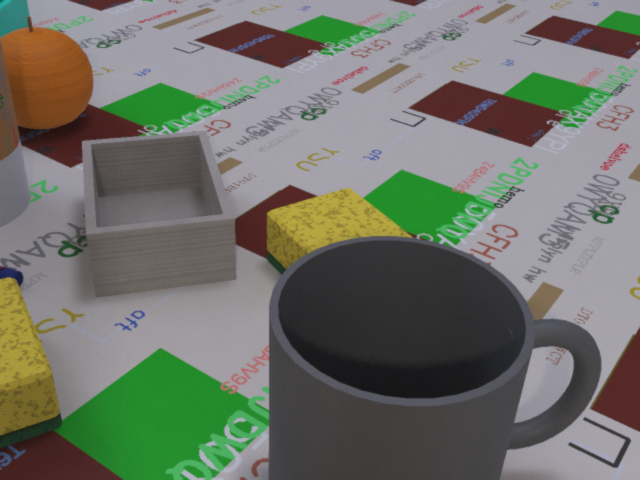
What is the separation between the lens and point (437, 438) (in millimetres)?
238

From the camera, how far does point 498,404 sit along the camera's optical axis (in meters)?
0.242

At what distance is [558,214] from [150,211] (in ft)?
0.831

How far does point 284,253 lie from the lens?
419mm

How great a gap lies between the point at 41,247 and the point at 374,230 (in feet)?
0.620

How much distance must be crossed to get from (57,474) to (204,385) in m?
0.074

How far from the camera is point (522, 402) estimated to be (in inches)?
14.10

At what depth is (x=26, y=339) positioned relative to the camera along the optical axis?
0.332m

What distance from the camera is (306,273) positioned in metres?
0.290

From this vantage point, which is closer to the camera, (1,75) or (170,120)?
(1,75)

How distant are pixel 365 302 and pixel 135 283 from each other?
0.148 m

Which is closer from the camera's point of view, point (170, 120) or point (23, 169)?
point (23, 169)

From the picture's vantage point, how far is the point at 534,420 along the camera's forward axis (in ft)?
1.020

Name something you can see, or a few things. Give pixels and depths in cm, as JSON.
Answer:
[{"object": "tray", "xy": [152, 195], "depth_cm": 48.9}]

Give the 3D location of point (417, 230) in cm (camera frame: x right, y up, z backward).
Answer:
(5.9, 0.6, -47.4)

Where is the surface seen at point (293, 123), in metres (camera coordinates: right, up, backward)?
(-0.020, 0.087, -0.588)

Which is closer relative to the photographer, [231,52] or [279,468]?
[279,468]

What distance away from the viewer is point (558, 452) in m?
0.335
